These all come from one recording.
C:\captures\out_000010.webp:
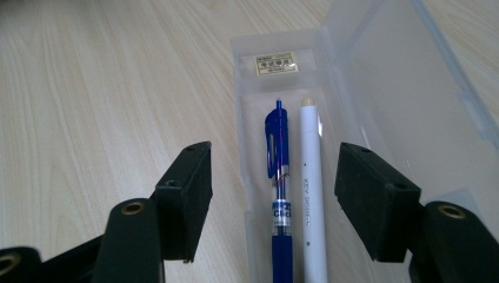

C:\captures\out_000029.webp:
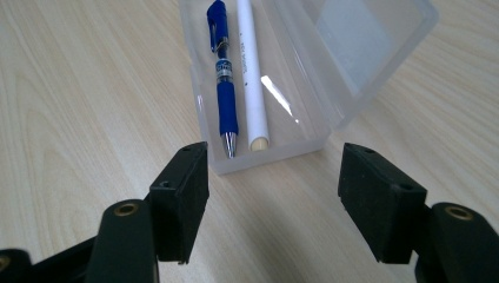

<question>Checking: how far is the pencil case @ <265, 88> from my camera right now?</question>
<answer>7.1 inches</answer>
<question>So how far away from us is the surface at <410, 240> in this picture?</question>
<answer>2.8 inches</answer>
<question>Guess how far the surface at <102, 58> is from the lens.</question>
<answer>8.1 inches</answer>
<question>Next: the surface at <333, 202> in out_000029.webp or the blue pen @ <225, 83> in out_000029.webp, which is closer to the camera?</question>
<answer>the surface at <333, 202> in out_000029.webp</answer>
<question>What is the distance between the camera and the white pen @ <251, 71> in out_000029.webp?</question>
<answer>6.8 inches</answer>
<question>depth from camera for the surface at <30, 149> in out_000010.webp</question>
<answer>7.6 inches</answer>
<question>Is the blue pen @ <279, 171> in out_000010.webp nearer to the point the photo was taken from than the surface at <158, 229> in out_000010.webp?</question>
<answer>no</answer>
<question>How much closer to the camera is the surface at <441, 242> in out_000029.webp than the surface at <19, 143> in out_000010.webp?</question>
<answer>5.4 inches</answer>
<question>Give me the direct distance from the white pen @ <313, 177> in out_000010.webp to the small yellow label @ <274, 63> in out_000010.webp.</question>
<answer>4.1 inches</answer>
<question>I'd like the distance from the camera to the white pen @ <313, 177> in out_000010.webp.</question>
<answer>6.2 inches</answer>
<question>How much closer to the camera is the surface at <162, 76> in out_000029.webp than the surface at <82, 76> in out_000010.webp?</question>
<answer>1.2 inches</answer>
